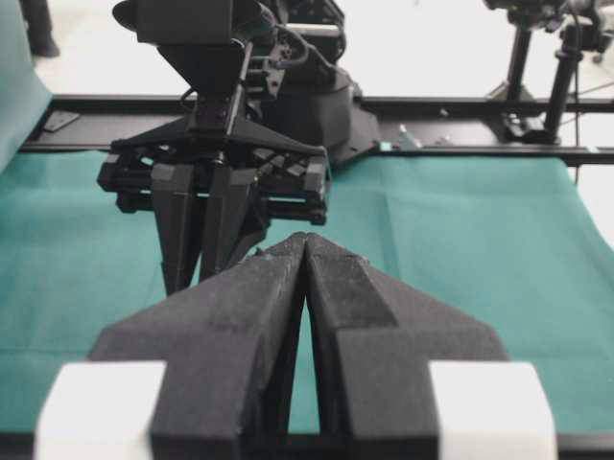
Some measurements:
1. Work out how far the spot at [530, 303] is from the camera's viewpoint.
510 millimeters.
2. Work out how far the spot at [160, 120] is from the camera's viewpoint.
764 millimeters.
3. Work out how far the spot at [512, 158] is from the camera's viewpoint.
696 millimeters.
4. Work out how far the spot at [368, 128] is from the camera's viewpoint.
715 millimeters.
